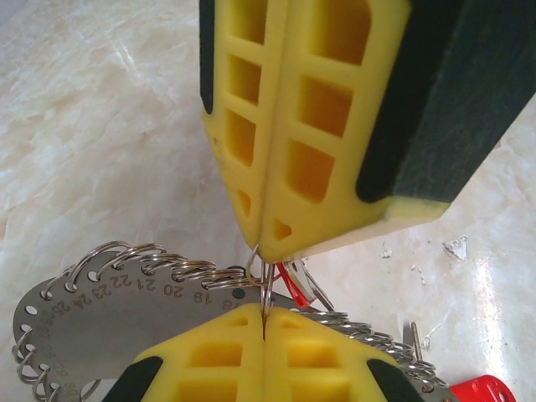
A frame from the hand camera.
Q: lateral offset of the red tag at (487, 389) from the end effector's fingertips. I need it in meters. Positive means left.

-0.106

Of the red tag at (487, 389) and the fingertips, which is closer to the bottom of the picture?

the red tag at (487, 389)

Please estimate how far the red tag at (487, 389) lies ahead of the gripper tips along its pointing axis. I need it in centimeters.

3.3

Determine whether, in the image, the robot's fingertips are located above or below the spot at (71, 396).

above

